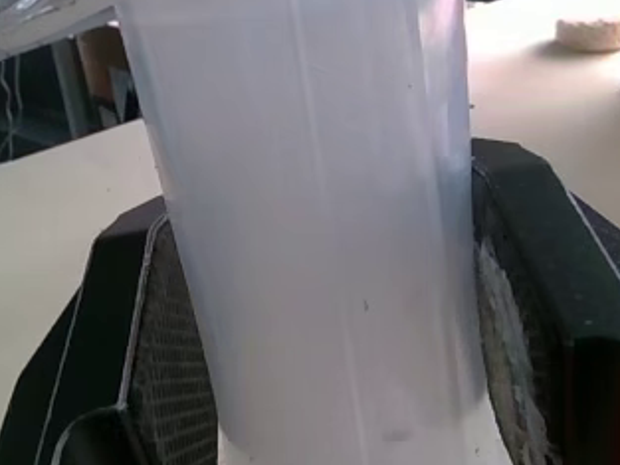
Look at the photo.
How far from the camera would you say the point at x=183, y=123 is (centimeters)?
About 8 centimeters from the camera.
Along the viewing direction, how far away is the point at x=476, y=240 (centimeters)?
The depth is 9 centimeters.
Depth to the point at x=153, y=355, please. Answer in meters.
Approximately 0.07 meters.
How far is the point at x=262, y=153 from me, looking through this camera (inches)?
I'd say 3 inches.
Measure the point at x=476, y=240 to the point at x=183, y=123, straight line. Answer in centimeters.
They're about 3 centimeters apart.
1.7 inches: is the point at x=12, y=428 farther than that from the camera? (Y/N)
Y
